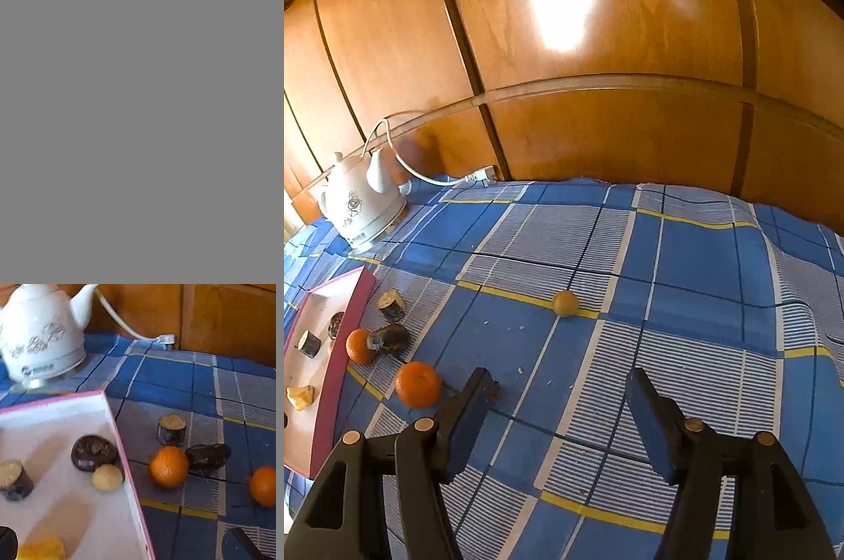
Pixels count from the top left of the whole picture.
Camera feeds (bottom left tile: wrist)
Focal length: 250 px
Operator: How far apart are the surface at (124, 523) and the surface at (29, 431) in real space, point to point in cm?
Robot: 17.8
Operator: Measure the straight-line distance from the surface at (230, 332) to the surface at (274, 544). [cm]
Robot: 43.2
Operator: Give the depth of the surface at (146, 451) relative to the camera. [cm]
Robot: 27.4
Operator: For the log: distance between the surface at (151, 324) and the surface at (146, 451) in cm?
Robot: 34.1
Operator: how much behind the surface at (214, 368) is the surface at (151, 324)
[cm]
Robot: 6.8
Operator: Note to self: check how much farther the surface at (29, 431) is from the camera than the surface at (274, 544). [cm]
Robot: 11.0
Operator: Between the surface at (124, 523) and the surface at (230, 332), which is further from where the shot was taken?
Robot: surface at (230, 332)
